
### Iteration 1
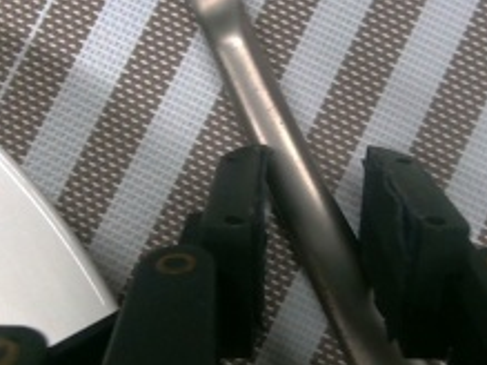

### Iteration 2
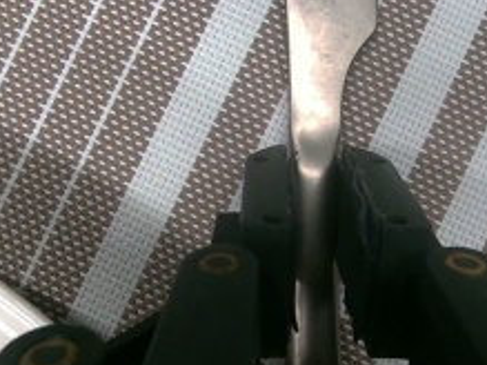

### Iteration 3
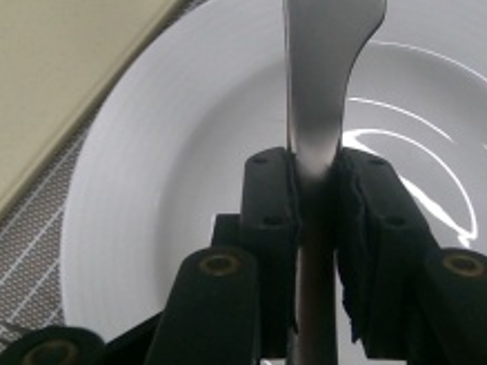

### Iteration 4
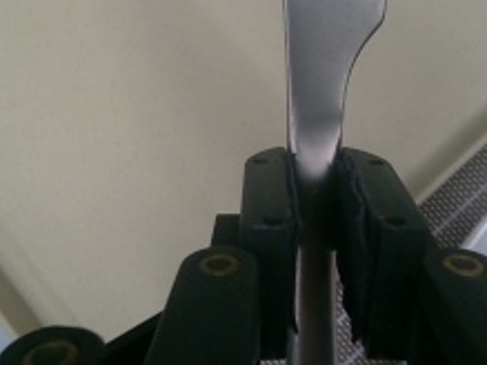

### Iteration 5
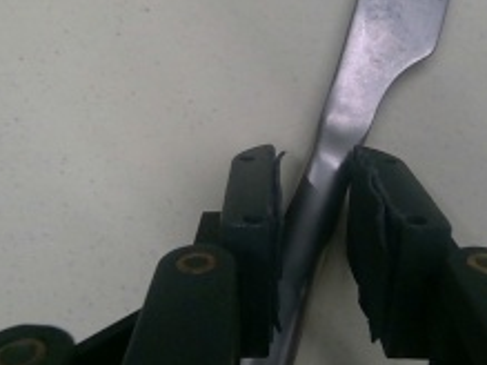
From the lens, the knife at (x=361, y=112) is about 9.9 centimeters away.
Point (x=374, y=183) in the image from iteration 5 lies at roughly 8.3 centimeters from the camera.
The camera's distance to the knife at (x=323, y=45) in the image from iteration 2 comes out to 9.2 centimeters.
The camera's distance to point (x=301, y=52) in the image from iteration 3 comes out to 9.9 centimeters.
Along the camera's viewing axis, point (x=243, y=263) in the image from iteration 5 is 7.4 centimeters out.
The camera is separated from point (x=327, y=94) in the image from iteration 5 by 11.0 centimeters.
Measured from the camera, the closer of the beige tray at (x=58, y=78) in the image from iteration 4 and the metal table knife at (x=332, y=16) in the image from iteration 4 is the metal table knife.
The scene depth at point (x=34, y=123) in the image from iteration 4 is 19.3 centimeters.
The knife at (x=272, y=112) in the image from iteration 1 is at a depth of 10.3 centimeters.
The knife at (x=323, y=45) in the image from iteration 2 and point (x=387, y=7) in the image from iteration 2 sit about 2.4 centimeters from each other.
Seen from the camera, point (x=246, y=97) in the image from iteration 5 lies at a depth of 11.4 centimeters.
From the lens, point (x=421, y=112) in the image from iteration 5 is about 11.1 centimeters away.
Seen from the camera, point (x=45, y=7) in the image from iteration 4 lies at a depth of 19.9 centimeters.
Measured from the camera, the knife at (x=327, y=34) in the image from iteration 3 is 9.8 centimeters away.
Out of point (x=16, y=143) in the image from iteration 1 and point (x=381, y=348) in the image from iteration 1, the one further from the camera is point (x=16, y=143) in the image from iteration 1.
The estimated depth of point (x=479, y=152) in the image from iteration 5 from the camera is 10.8 centimeters.
